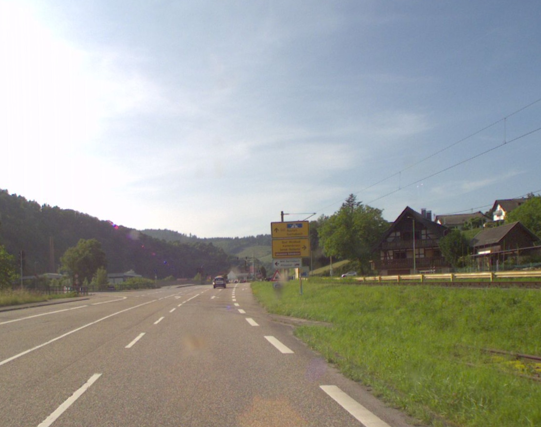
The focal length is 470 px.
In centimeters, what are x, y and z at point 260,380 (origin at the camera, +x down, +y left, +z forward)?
(237, 17, 664)

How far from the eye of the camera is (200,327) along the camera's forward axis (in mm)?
13590

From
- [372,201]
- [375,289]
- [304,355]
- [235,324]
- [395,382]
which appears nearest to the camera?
[395,382]

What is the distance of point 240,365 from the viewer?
25.2ft

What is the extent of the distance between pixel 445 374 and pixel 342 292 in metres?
16.5

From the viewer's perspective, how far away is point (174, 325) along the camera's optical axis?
46.3 ft

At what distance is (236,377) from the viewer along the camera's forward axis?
6.65 m

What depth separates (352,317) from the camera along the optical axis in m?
15.6

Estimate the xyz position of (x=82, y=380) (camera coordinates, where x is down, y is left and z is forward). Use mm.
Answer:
(2344, 2713, 6168)

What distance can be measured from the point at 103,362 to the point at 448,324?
9311 millimetres

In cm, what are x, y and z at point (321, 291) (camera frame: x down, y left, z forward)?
(401, -243, 2484)

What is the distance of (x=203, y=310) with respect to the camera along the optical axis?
2056cm

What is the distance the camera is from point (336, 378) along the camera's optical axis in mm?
6893

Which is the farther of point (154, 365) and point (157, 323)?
point (157, 323)

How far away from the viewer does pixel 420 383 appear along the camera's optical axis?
234 inches

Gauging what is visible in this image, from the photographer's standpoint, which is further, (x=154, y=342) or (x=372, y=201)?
(x=372, y=201)

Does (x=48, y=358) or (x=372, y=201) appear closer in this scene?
(x=48, y=358)

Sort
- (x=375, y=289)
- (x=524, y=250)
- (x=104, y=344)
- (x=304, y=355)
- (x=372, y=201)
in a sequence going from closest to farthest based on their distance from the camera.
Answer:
1. (x=304, y=355)
2. (x=104, y=344)
3. (x=375, y=289)
4. (x=524, y=250)
5. (x=372, y=201)

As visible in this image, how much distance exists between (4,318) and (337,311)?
1224cm

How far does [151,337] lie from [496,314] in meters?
8.56

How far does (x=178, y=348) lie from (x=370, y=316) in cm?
803

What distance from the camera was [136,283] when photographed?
71266 mm

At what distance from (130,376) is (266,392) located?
2.18 meters
